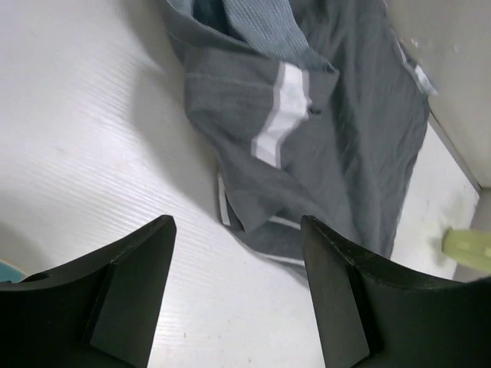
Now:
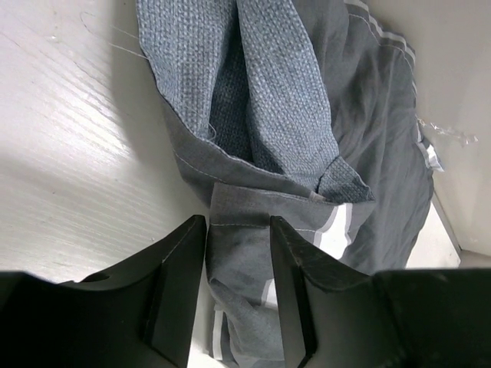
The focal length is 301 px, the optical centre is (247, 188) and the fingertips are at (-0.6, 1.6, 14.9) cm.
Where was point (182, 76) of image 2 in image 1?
out of view
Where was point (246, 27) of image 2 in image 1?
out of view
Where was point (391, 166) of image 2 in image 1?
[365, 66]
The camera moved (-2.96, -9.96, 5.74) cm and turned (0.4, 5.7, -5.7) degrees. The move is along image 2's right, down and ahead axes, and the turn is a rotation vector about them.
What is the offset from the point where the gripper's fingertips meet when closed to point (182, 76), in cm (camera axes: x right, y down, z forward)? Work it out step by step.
Match in image 1: out of view, so can't triangulate
Depth ≈ 14.7 cm
Right of the camera = (x − centre x) × depth / focal length = (182 − 247) × 14.7 / 301 = -3.2 cm
Down from the camera = (y − centre y) × depth / focal length = (76 − 188) × 14.7 / 301 = -5.5 cm
Offset = (right, down, depth) − fingertips = (-3.2, -5.5, 14.7) − (-0.6, 1.6, 14.9) = (-2.6, -7.1, -0.2) cm
Is that point where the fingertips would close? no
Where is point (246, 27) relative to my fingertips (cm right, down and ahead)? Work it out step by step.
Match in image 1: out of view, so can't triangulate
Depth ≈ 14.9 cm
Right of the camera = (x − centre x) × depth / focal length = (246 − 247) × 14.9 / 301 = 0.0 cm
Down from the camera = (y − centre y) × depth / focal length = (27 − 188) × 14.9 / 301 = -8.0 cm
Offset = (right, down, depth) − fingertips = (0.0, -8.0, 14.9) − (-0.6, 1.6, 14.9) = (0.6, -9.6, 0.0) cm
Is that point where the fingertips would close? no
